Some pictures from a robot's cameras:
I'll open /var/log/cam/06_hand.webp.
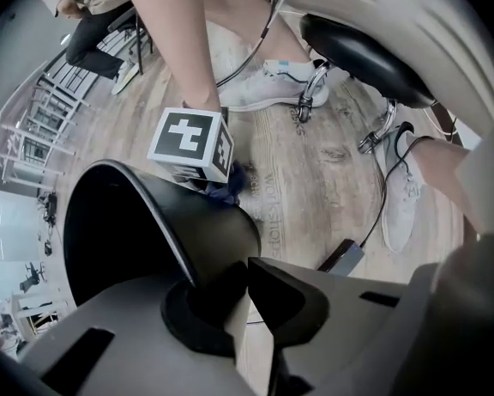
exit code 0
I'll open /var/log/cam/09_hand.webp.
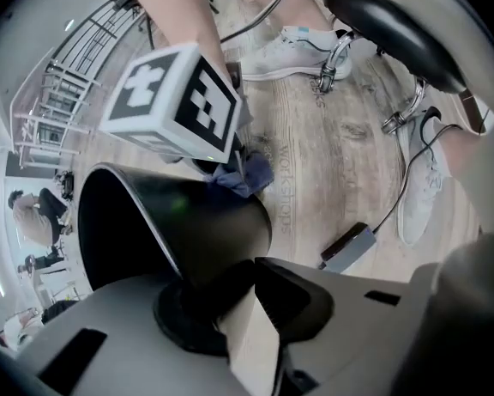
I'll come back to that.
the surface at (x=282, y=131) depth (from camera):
0.270 m.
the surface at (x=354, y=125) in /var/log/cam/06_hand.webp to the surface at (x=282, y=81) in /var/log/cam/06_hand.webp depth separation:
0.044 m.
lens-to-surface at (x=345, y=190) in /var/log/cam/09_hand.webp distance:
0.242 m.
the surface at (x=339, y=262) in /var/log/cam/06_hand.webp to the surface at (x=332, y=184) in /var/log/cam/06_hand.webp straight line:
0.172 m.
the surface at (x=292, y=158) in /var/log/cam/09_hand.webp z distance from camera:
0.267 m.
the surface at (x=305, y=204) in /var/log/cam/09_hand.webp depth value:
0.263 m.
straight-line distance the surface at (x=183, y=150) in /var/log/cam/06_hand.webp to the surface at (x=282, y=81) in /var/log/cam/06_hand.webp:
0.306 m.
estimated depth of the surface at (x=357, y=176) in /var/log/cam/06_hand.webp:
0.270 m.
